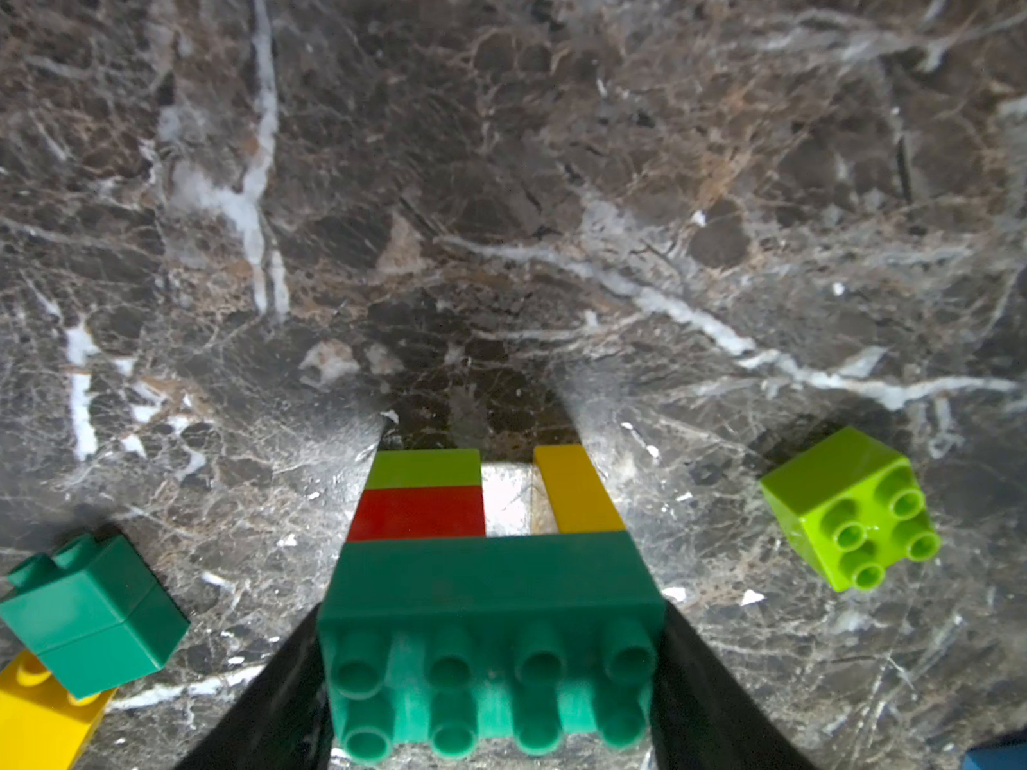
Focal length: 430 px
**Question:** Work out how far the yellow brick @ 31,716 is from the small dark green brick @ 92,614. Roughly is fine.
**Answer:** 0.05 m

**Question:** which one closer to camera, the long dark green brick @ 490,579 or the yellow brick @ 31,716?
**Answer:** The long dark green brick

